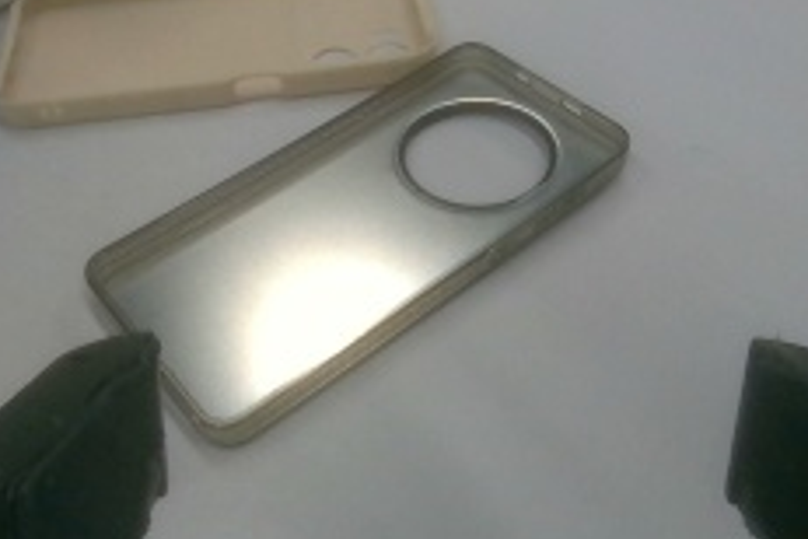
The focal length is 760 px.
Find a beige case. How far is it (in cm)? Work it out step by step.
Position in the image: (215, 36)
Opposite edges: (1, 60), (428, 13)
Size in pixels = √((428 − 1)² + (60 − 13)²) = 430 px
True size ≈ 16.9 cm
Depth = focal length × true size / size in pixels = 760 × 16.9 / 430 = 29.9 cm
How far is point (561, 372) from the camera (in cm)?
21.0
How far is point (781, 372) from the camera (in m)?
0.09
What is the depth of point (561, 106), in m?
0.28
